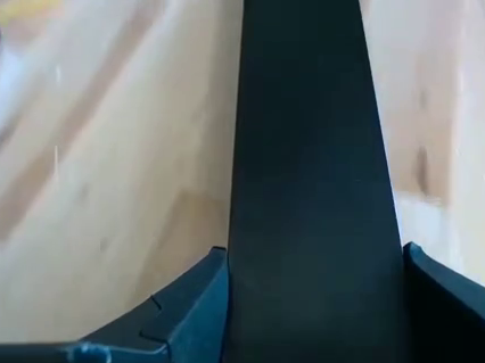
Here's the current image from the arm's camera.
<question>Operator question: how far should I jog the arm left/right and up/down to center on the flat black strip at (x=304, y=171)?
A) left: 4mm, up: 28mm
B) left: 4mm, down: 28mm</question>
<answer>A)</answer>
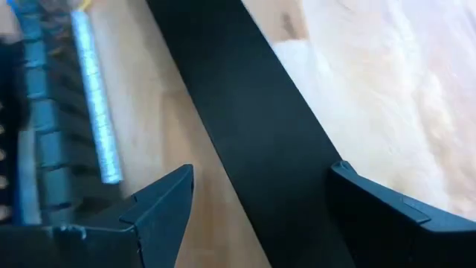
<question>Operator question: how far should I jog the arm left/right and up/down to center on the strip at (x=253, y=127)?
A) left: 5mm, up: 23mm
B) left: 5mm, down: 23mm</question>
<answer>A)</answer>
